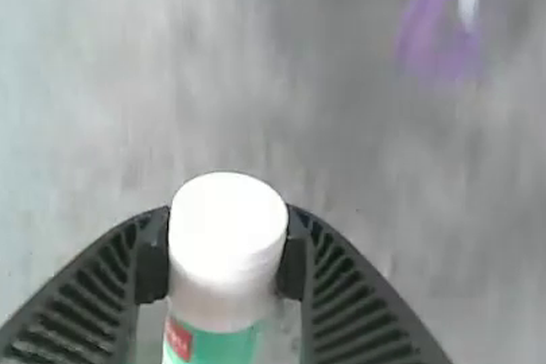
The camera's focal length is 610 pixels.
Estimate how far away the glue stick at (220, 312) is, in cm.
12.4
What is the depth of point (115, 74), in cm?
34.1
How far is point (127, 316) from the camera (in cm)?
9.7
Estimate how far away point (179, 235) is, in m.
0.118
